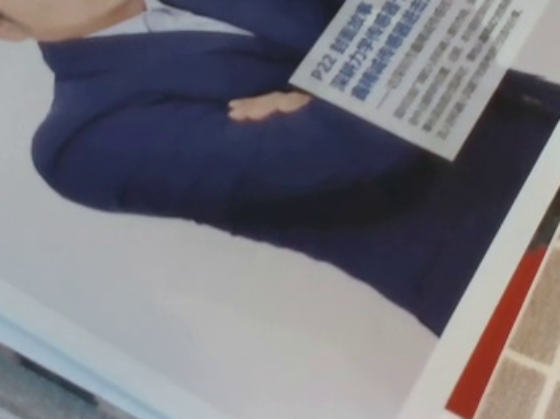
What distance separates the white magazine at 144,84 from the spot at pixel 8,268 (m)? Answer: 0.064 m
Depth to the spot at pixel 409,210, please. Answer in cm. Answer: 25.8 cm
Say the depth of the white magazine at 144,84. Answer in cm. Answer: 27.2 cm
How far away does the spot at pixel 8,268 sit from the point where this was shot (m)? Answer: 0.246 m
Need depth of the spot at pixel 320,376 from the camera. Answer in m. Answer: 0.237 m
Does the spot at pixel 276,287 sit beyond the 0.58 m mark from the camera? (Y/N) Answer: N
